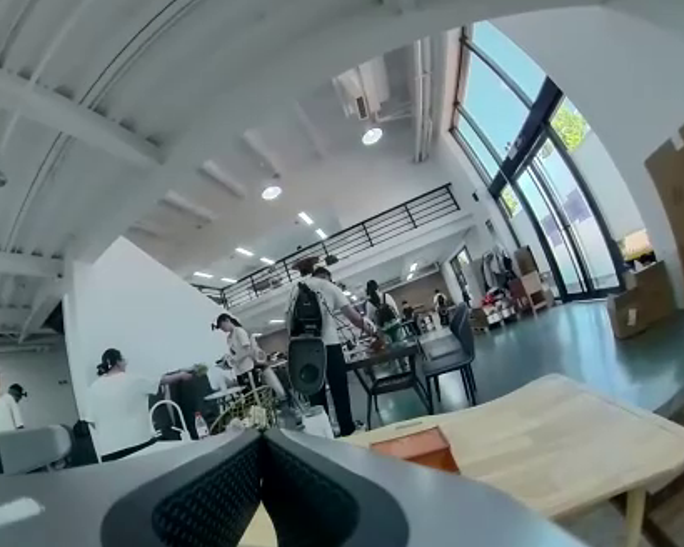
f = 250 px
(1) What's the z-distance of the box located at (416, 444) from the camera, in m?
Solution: Approximately 0.70m.
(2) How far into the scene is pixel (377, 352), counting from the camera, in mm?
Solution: Approximately 2163mm.
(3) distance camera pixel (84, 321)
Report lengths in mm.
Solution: Approximately 1501mm.
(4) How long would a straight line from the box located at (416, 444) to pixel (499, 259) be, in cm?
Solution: Approximately 551cm.
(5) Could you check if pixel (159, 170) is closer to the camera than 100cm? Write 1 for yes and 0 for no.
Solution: 0
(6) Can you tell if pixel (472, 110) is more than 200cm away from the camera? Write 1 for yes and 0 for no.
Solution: 1
